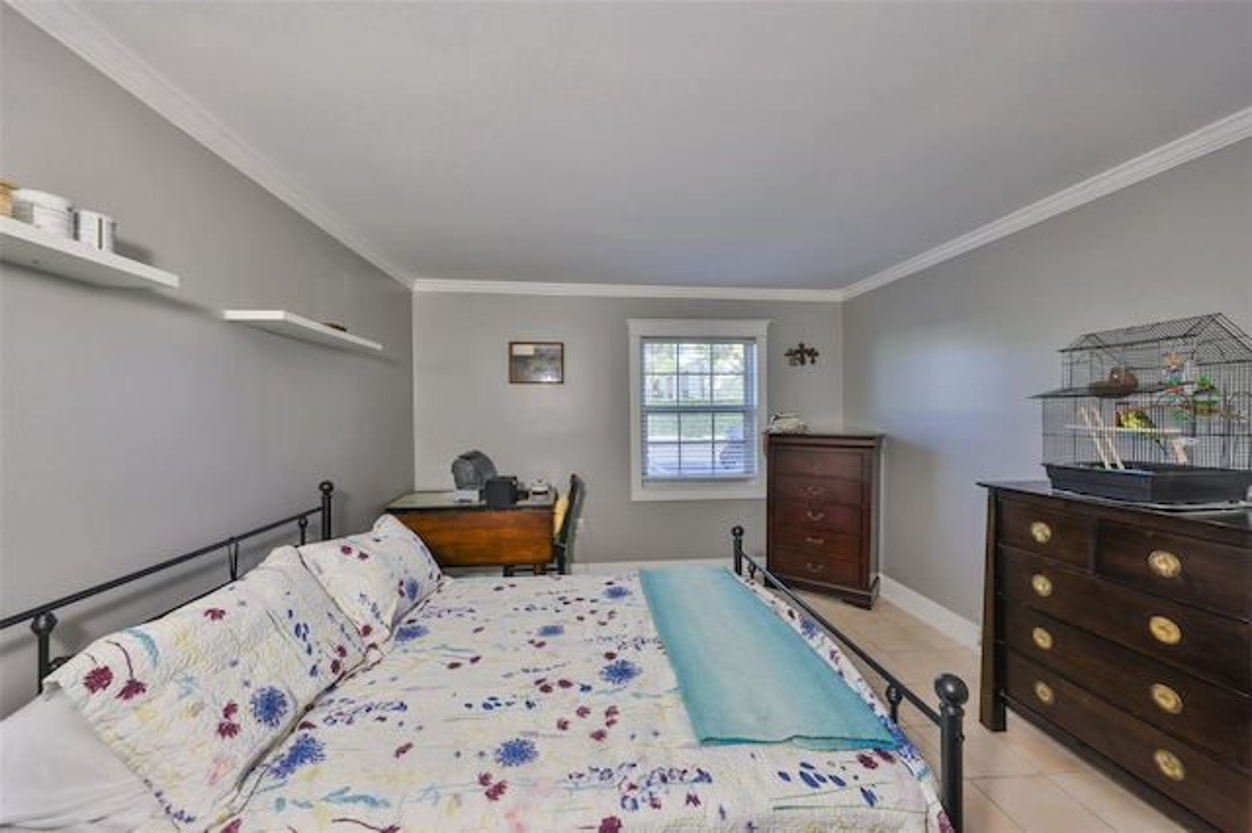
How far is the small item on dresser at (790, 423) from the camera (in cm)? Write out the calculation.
Edge pixels: (767, 424), (807, 424)
Actual size: about 31.3 cm
Size in pixels = 807 - 767 = 40 px
Focal length: about 510 px
Distance from the camera = focal length * actual size / size in pixels = 510 * 31.3 / 40 = 399.1 cm
